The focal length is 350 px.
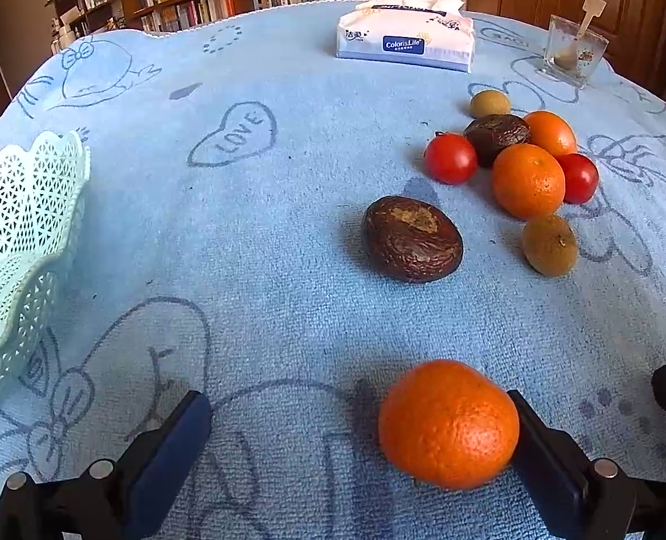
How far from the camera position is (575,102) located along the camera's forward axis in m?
0.248

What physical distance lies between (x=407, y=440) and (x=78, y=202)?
0.145 metres

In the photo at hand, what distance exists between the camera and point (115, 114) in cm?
27.4

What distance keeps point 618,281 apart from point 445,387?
4.96 inches

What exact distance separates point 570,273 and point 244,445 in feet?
0.498

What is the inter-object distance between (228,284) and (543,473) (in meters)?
0.130

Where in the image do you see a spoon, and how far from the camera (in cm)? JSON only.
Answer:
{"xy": [573, 53], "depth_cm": 25.9}

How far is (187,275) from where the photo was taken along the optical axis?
0.479 ft

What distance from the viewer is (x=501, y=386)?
0.356 ft

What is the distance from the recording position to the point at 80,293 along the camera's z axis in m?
0.144

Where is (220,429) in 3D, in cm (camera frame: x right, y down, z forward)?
(-3.8, 5.2, 10.4)

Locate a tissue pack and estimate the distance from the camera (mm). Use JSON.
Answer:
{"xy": [405, 39], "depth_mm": 264}

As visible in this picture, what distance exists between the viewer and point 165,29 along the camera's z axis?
136.6 centimetres

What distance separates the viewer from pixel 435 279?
0.127 meters

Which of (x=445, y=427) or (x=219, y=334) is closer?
(x=445, y=427)

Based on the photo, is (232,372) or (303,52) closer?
(232,372)

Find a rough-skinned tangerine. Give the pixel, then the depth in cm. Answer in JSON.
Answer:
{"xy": [449, 424], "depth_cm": 7.2}

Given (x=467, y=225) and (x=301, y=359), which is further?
(x=467, y=225)

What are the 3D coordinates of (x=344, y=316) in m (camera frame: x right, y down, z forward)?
(0.004, 0.017, 0.129)

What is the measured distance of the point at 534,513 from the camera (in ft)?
0.247
